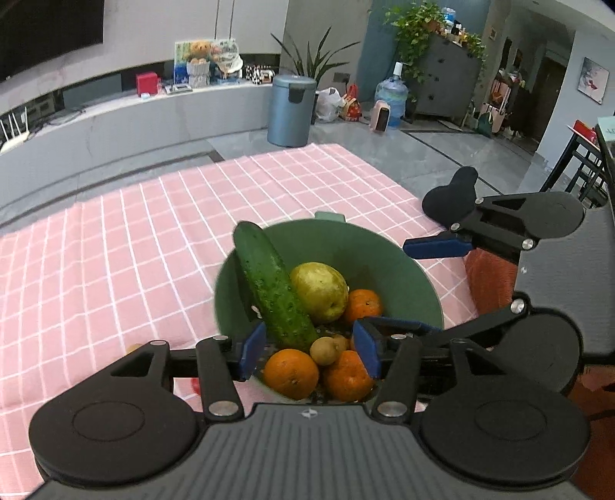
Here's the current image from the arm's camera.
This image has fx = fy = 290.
Tell me the distance from the viewpoint to the green bowl @ <384, 253>. Report lengths in centimetres. No need to be exact. It's roughly 29 cm from the lens.
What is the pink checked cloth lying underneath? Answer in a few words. a green bowl of produce
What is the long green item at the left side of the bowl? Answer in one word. cucumber
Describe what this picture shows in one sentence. A black robotic gripper reaches over a green bowl of fruit and vegetables on a pink checked tablecloth, with a room containing a bin, a water bottle and plants in the background.
